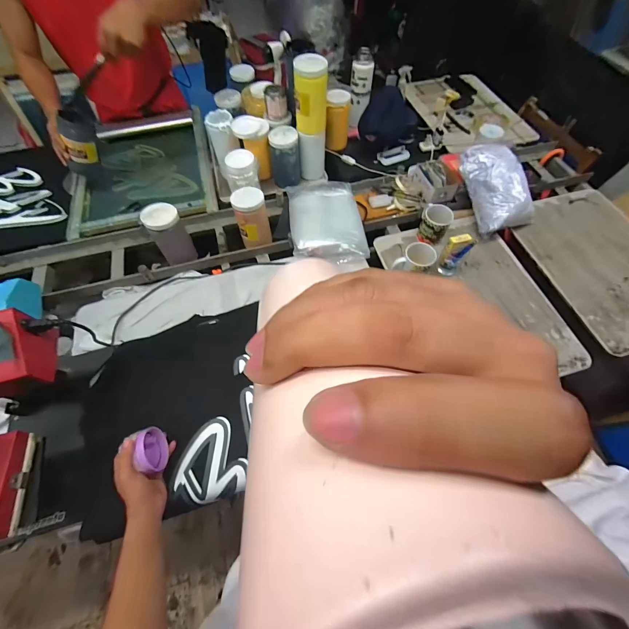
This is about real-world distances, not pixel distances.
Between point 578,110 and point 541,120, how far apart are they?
16.1cm

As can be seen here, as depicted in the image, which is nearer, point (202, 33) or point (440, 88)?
point (440, 88)

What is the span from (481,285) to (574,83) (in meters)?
1.279

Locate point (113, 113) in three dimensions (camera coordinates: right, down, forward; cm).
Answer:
(-75.0, -75.0, 108.8)

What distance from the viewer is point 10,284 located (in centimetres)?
76.0

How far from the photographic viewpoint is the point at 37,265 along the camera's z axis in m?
0.940

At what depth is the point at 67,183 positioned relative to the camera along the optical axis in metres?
1.118

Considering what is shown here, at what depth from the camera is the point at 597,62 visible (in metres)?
1.259

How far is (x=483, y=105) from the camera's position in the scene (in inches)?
50.66

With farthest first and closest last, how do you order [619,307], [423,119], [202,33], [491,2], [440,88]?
[202,33]
[491,2]
[440,88]
[423,119]
[619,307]

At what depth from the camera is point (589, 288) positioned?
847mm

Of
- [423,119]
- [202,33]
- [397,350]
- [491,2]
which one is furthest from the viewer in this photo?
[202,33]

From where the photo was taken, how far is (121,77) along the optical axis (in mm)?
1019

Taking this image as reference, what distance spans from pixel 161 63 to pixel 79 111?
39.0 centimetres

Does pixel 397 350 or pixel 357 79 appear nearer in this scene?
pixel 397 350

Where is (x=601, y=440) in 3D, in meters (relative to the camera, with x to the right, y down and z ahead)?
(1.291, 0.569, 1.311)

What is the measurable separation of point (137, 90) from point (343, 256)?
1.010m

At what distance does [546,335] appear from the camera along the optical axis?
2.606 ft

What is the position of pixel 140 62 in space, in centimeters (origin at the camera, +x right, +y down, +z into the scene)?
(-60.8, -88.1, 102.0)

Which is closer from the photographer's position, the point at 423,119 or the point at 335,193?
the point at 335,193

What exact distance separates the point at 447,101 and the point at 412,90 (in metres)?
0.169

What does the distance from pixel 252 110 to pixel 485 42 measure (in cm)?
154.7

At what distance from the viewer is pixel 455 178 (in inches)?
39.10
